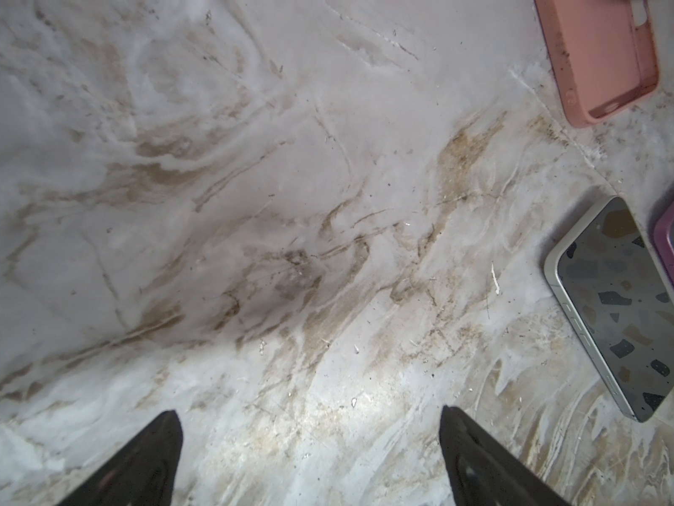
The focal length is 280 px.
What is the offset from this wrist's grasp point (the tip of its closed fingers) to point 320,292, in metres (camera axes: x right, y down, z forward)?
(0.000, -0.035, 0.057)

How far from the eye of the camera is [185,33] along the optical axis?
128 mm

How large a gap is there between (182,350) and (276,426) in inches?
2.36

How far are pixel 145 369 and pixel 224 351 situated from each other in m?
0.04

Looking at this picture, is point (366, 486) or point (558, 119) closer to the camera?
point (366, 486)

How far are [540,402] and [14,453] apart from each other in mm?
287

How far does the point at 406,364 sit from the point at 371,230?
75 mm

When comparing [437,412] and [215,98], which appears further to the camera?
[437,412]

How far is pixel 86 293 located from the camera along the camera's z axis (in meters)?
0.11

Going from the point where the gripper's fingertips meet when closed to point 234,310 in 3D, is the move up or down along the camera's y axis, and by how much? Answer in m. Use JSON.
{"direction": "up", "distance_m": 0.028}

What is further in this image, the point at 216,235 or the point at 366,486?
the point at 366,486

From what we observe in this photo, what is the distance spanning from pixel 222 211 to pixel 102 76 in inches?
2.82

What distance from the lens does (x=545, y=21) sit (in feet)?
0.63

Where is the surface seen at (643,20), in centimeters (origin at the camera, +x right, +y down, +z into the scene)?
(19.7, -14.1, 21.2)

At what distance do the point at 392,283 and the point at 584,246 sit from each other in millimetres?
127

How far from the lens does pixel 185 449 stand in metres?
0.13

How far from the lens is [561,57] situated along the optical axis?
0.20m

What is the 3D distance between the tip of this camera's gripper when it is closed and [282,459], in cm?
7.1

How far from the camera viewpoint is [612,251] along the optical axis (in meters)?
0.20

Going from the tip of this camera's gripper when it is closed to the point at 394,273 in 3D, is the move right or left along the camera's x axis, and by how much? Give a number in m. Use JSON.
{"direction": "right", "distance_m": 0.041}

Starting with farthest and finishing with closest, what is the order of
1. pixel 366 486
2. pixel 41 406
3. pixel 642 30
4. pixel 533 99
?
pixel 642 30 → pixel 533 99 → pixel 366 486 → pixel 41 406

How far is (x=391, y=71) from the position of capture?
161 millimetres

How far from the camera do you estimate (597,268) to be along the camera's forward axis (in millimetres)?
196

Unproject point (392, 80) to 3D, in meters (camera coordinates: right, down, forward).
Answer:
(0.029, -0.086, 0.161)

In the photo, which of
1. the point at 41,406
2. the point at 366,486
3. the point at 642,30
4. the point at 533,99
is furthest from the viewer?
the point at 642,30

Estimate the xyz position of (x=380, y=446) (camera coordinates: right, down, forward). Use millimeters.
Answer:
(24, 103, 160)

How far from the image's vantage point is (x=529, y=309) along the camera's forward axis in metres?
0.19
